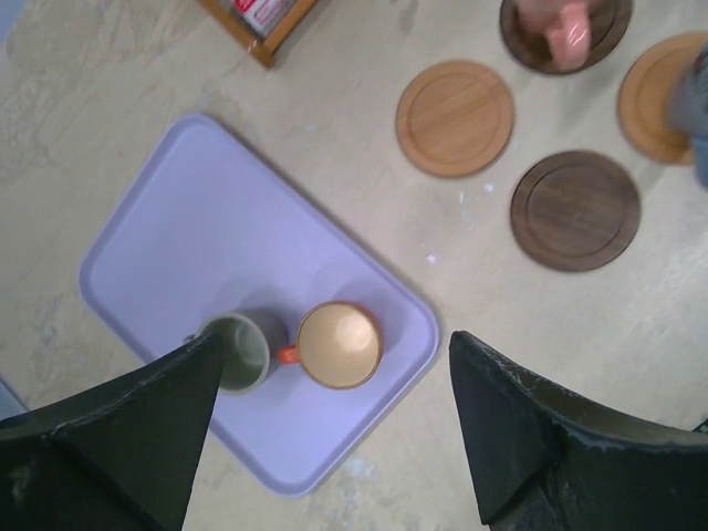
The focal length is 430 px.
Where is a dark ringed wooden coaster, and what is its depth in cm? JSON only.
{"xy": [576, 209], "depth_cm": 31.7}
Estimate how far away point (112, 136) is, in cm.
41.6
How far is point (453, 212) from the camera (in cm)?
34.4
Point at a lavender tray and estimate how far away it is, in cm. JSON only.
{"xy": [210, 235], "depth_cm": 39.3}
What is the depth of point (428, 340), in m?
0.35
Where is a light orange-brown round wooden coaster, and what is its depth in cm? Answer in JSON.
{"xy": [456, 110], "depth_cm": 33.4}
